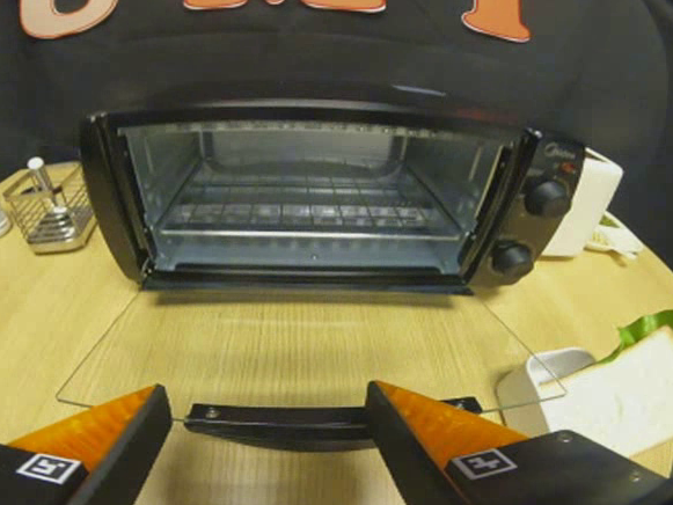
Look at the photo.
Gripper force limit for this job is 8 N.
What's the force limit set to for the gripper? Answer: 8 N
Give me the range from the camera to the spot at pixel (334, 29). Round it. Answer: 0.56 m
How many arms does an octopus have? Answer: Eight arms
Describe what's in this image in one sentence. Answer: A gripper with two orange-padded fingers is in front of a black toaster oven with its glass door open, on a light wood-look table with a wire rack and some white items around it.
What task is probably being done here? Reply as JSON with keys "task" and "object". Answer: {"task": "opening or closing the door", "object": "toaster oven"}
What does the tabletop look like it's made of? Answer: It looks like light-coloured wood or a wood-grain laminate.
